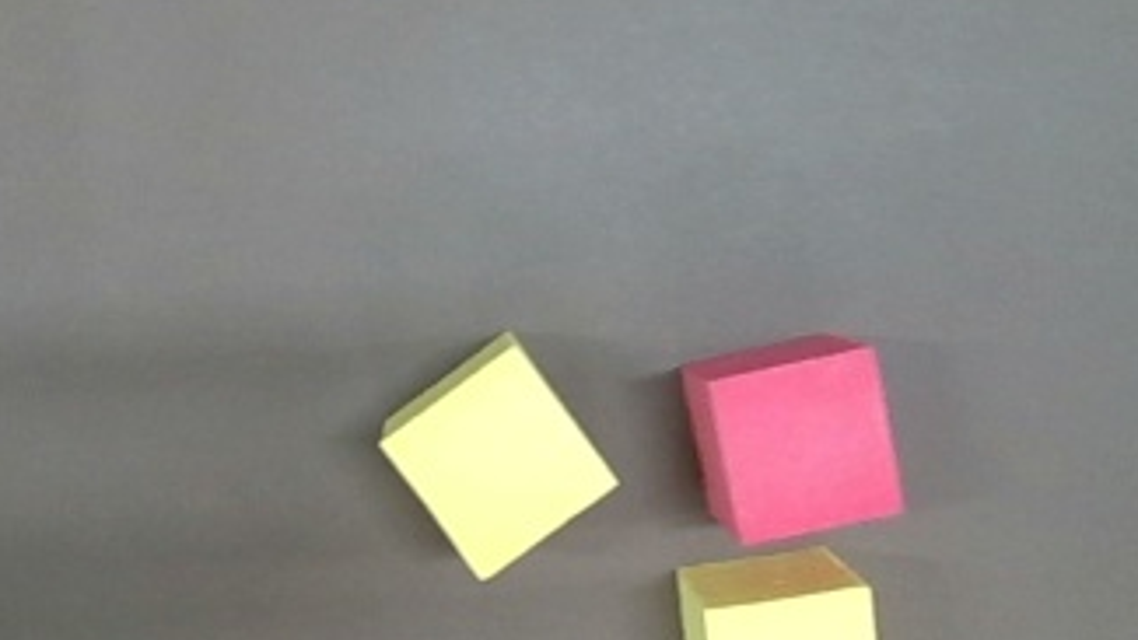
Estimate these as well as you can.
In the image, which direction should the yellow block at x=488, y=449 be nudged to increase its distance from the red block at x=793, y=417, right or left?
left
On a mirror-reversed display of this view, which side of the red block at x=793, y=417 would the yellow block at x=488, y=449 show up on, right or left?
right
